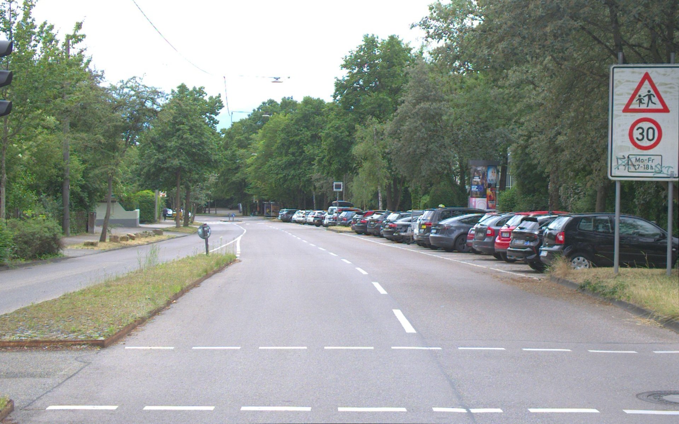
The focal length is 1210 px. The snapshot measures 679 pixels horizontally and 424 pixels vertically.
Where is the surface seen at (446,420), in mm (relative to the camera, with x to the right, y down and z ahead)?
(774, 1497, 8585)

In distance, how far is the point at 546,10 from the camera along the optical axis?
66.1 feet

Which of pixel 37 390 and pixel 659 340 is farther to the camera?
pixel 659 340

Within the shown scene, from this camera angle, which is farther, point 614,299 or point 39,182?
point 39,182

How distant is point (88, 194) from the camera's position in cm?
6084

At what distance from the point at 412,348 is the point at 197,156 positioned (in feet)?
221

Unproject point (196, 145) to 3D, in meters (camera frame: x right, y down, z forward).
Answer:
(-9.19, -4.06, 79.38)

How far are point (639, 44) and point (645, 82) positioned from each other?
13.6 feet

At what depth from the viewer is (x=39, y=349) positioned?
12.6 meters

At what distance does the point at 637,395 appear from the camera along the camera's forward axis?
9926 mm

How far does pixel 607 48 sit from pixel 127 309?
13.0 metres

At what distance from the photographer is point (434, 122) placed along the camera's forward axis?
66.1 m

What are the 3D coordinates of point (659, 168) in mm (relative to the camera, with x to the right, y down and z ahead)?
(5582, -673, 21030)

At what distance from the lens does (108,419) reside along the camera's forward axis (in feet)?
27.7

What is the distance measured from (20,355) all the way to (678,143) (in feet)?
42.3

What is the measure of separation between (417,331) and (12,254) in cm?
1742

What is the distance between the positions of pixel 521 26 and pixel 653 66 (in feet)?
8.13

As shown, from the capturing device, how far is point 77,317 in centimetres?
1471

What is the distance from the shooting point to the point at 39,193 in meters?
47.8

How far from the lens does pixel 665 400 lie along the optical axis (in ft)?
32.1

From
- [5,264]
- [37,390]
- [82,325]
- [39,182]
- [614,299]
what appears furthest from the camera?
[39,182]

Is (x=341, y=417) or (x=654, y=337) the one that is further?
(x=654, y=337)

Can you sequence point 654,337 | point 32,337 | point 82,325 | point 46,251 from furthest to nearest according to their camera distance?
point 46,251, point 654,337, point 82,325, point 32,337
